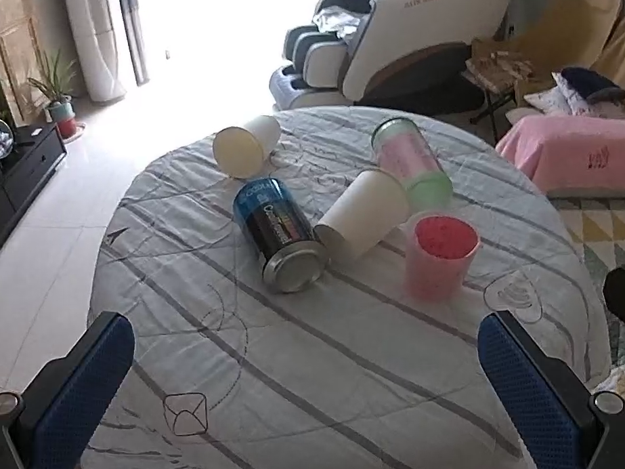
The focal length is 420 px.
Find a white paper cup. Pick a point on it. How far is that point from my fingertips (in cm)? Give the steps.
Where the fingertips would meet: pixel (302, 303), depth: about 13.1 cm
White paper cup: pixel (374, 205), depth: about 40.6 cm
Forward = object depth - fingertip depth = 40.6 - 13.1 = 27.5 cm
Right of the fingertips: about 7.0 cm
Down from the fingertips: about -2.5 cm
Distance = sqrt(forward^2 + right^2 + down^2) = sqrt(27.5^2 + 7.0^2 + (-2.5)^2) = 28.5 cm
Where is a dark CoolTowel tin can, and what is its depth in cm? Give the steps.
Pixel: (276, 226)
Edge pixels: (254, 245), (307, 221)
Apparent span = sqrt((307 - 254)^2 + (245 - 221)^2) = 58 px
True span: about 5.4 cm
Depth = focal length * true span / apparent span = 420 * 5.4 / 58 = 39.1 cm
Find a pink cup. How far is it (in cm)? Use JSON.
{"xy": [441, 245], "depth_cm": 38.5}
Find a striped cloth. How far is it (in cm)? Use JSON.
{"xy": [336, 410], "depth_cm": 28.9}
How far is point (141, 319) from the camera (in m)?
0.362
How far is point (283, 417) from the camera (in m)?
0.287
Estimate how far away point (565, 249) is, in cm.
40.5
